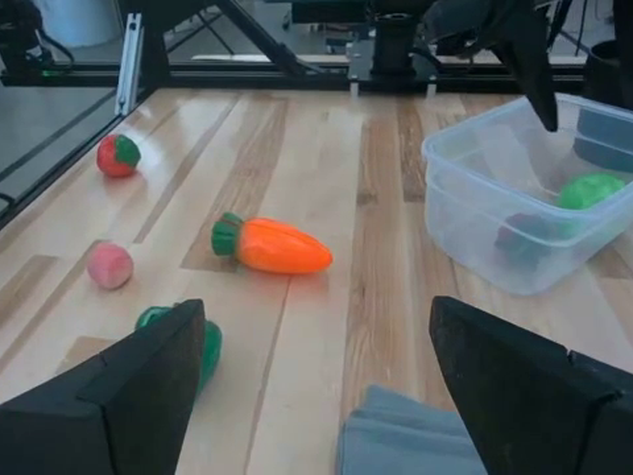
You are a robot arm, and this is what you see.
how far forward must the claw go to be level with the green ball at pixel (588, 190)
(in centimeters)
21.7
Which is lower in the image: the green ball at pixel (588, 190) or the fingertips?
the fingertips
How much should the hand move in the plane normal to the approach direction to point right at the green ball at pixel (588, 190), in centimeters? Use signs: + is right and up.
22.2, -2.2
